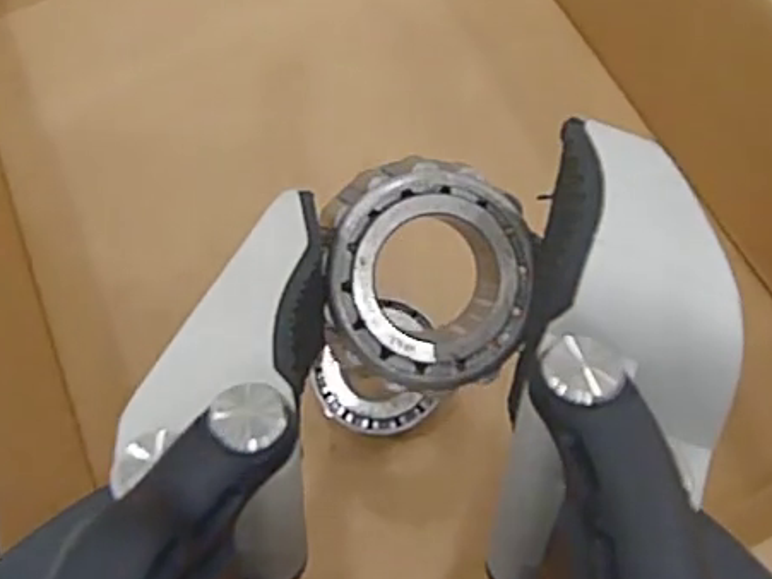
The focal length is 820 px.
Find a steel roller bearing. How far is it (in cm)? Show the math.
Location: (464, 350)
Edges: (428, 159), (432, 392)
Span in pixels = √((432 - 428)² + (392 - 159)²) = 233 px
Actual span ≈ 3.4 cm
Depth = focal length × actual span / span in pixels = 820 × 3.4 / 233 = 12.0 cm
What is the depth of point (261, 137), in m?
0.270
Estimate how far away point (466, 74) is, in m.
0.274
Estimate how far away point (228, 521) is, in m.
0.081
